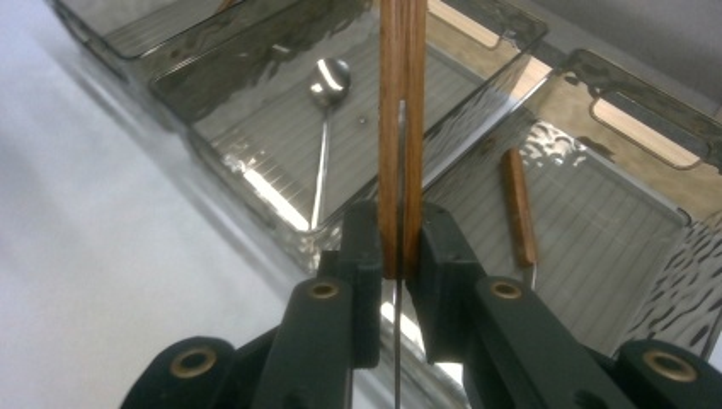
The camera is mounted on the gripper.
Is the wooden-handled knife at (520, 208) more distant from the camera than 7 inches? Yes or no?
yes
How far back from the lens is the surface at (412, 29) in inches? A rough figure will do.
3 inches
How far away does the surface at (118, 208) sit from the point where this was shot in inches? A rough figure will do.
11 inches
Along the viewing direction, how far away is the surface at (409, 239) in inches? A rough figure will do.
4 inches
What's the depth to the surface at (198, 155) in inches? A rough figure will do.
10 inches
Need depth of the surface at (571, 142) from the camera. (in inches) A rough figure will do.
13 inches
